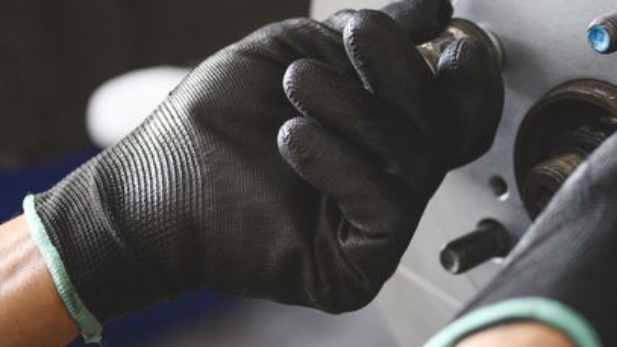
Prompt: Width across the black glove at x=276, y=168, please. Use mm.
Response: approx. 113mm

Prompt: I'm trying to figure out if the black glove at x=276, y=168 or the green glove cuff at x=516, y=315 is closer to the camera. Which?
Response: the green glove cuff

